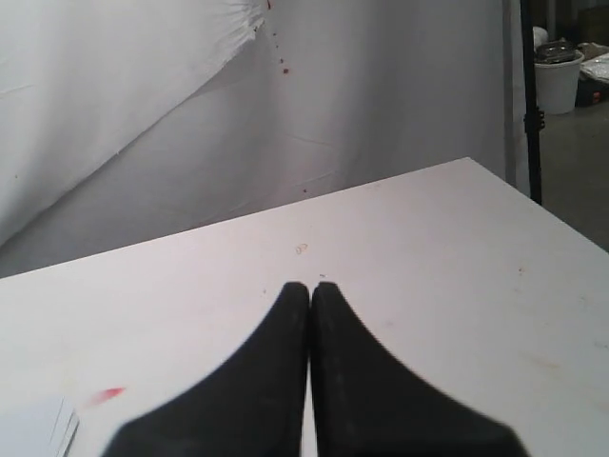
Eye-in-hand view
Looking at this frame, should the TCP go left to align with the paper located at (38, 426)? Reply YES or NO.

YES

In the direction the gripper is pointing, how far off is the paper located at (38, 426) in millimetres?

~209mm

